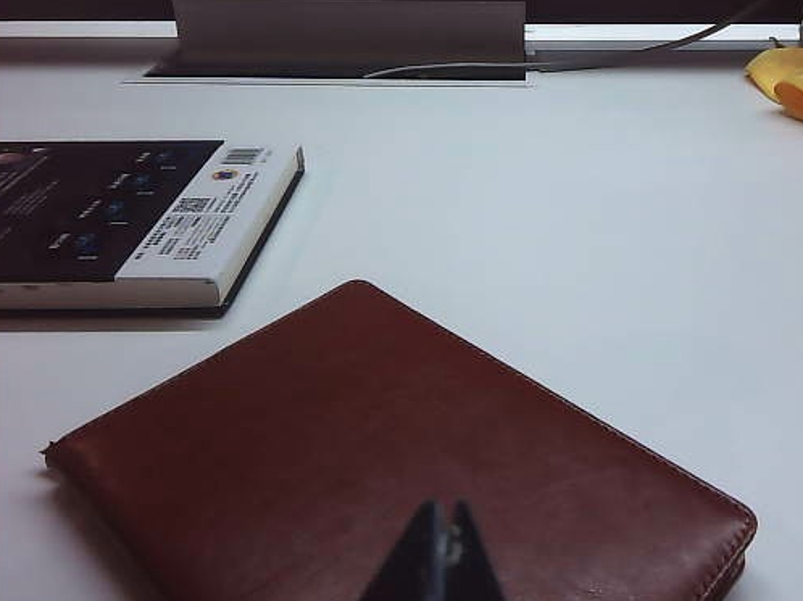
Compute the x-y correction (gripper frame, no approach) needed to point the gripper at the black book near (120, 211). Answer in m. 0.226 to the left; 0.142 down
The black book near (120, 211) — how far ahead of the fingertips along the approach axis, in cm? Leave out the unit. 30.6
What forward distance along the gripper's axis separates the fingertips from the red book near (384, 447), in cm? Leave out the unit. 12.8
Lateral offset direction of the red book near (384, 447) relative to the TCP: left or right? left
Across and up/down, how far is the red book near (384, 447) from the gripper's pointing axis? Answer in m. 0.040 to the left; 0.136 down
